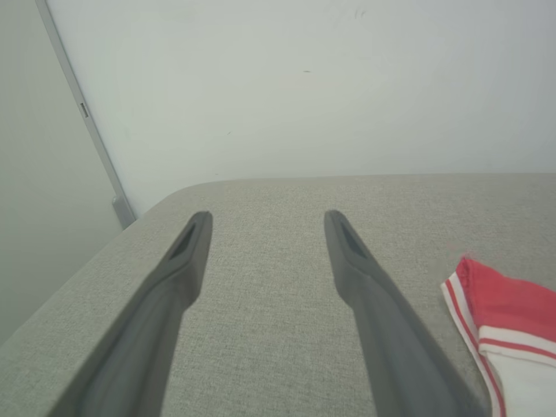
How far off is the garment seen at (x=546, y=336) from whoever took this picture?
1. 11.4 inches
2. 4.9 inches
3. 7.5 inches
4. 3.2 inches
3.

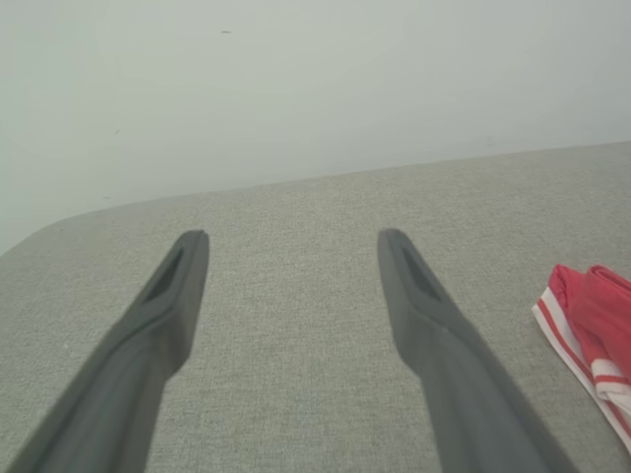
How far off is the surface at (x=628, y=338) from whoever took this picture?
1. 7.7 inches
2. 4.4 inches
1.

